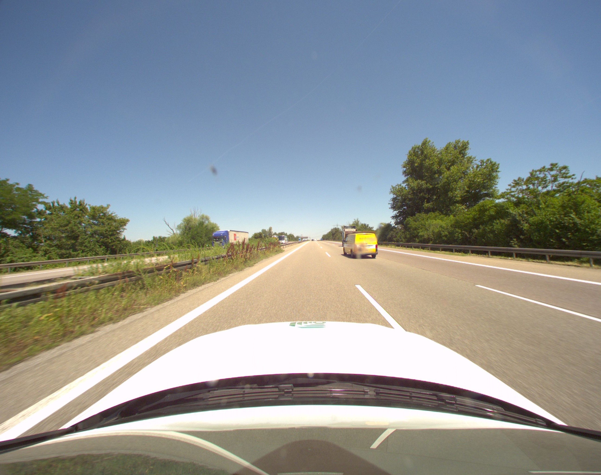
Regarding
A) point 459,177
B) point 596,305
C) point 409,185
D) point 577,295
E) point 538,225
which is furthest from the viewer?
point 409,185

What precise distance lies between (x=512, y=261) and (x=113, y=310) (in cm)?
1882

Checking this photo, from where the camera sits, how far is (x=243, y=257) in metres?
13.9

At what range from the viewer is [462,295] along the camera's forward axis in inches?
232

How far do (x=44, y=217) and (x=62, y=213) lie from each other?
191cm

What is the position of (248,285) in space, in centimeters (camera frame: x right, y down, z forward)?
(-186, 160, 745)

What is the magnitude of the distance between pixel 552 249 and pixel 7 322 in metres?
20.7

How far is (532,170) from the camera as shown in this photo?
17.8m

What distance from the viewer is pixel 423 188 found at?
40.6m

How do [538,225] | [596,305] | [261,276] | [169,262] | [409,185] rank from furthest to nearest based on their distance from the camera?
[409,185] > [538,225] > [261,276] > [169,262] > [596,305]

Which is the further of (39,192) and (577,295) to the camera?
(39,192)

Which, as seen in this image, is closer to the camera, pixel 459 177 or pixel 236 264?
pixel 236 264

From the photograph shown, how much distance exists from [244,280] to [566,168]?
78.6 feet

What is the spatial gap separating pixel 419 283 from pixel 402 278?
3.35 feet

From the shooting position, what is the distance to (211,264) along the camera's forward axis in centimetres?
1001

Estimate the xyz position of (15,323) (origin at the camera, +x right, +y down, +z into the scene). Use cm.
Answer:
(-422, 126, 328)

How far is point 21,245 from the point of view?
70.8 ft

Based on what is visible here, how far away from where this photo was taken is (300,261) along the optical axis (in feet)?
49.2

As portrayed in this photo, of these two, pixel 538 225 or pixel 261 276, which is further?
pixel 538 225

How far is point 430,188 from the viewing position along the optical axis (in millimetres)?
40589

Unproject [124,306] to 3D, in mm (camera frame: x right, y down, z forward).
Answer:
(-3896, 1500, 4857)

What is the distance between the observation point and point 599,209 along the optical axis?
1327 centimetres

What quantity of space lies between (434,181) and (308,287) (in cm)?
4082
